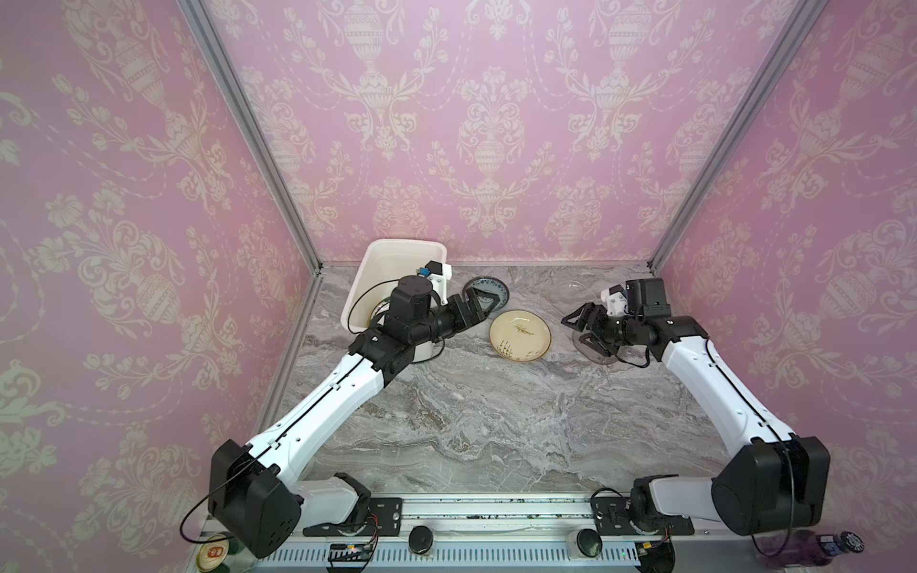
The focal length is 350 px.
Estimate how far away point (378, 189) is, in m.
1.049
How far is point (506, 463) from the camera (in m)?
0.826
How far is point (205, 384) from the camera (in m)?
0.759
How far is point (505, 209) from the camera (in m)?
1.105
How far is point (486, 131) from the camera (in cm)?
91.5
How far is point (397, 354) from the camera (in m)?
0.549
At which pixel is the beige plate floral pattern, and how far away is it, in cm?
(520, 335), 104.5 cm
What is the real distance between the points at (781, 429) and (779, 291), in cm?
50.7
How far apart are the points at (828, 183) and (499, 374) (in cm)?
80.1
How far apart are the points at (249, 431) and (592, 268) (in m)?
1.142
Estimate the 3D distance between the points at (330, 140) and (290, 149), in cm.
11.5
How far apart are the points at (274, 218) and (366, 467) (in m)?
0.732
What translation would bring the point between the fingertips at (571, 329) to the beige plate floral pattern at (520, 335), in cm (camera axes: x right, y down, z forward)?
-8.6, 3.7, 21.5
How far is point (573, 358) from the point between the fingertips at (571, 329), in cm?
20.5
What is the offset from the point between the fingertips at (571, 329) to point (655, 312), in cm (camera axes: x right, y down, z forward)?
9.6, -4.8, -19.2
